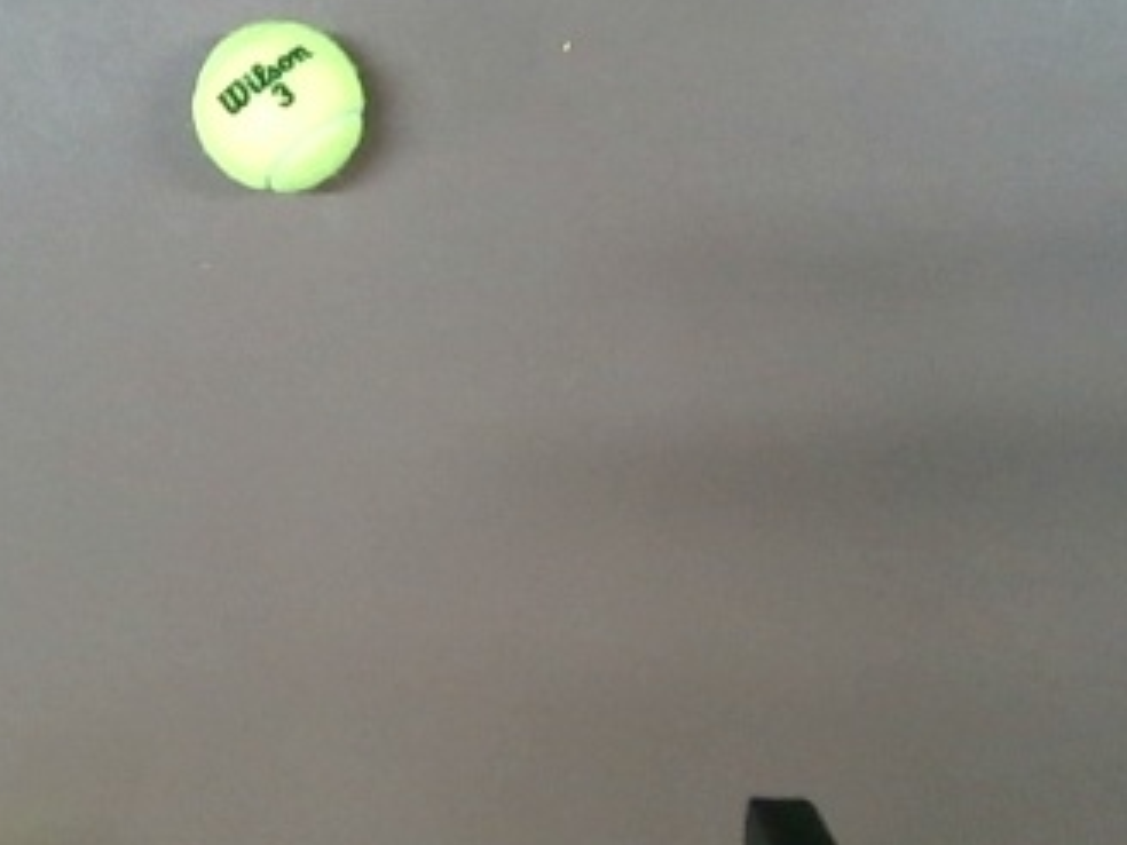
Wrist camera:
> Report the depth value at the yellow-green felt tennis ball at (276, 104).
About 51.4 centimeters.
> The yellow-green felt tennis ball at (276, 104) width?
About 6.6 centimeters.
